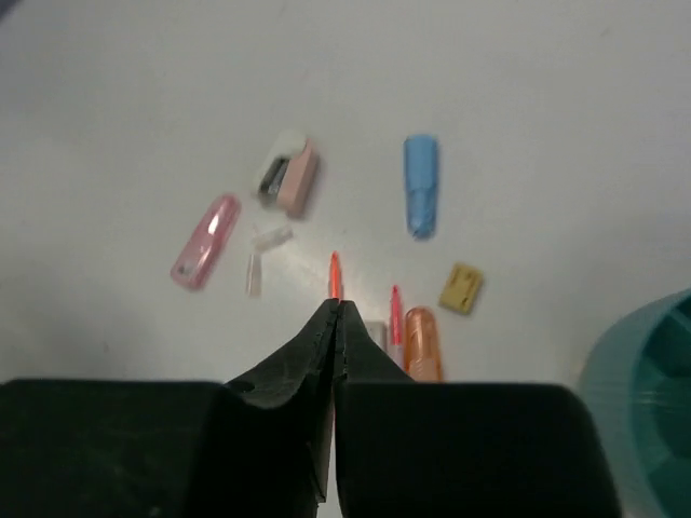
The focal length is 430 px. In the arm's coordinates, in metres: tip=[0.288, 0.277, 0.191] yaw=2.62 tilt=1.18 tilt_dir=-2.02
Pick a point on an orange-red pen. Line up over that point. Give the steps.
Orange-red pen: pixel (335, 272)
Spot straight below the gripper: (390, 352)
Error right in the picture ≈ -0.041 m
Error up in the picture ≈ 0.062 m
Picture right, in the arm's axes = (cos(yaw), sin(yaw)) = (cos(2.62), sin(2.62)) = (-0.867, 0.498)
Picture up, in the arm's axes = (-sin(yaw), cos(yaw)) = (-0.498, -0.867)
Move = error right × picture right + error up × picture up = -0.041 × (-0.867, 0.498) + 0.062 × (-0.498, -0.867) = (0.005, -0.074) m
Goal = tip + move = (0.288, 0.277) + (0.005, -0.074) = (0.293, 0.203) m
Length of the move = √(0.005² + (-0.074)²) = 0.074 m
Lined up already (within 0.02 m)? 0.074 ≥ 0.02, so no
